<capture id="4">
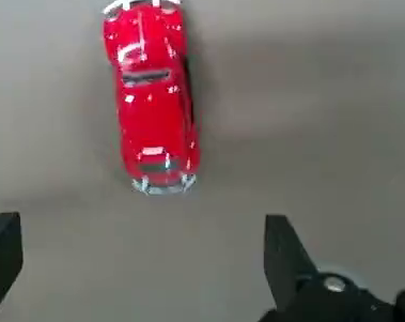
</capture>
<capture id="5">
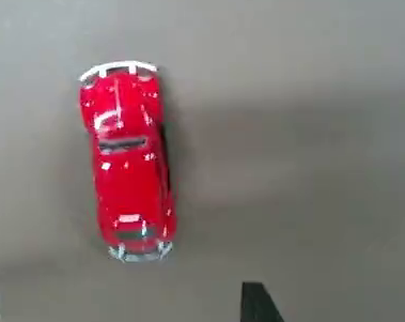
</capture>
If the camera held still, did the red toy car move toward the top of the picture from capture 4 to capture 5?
No
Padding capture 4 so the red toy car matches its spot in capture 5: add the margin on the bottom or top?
Top
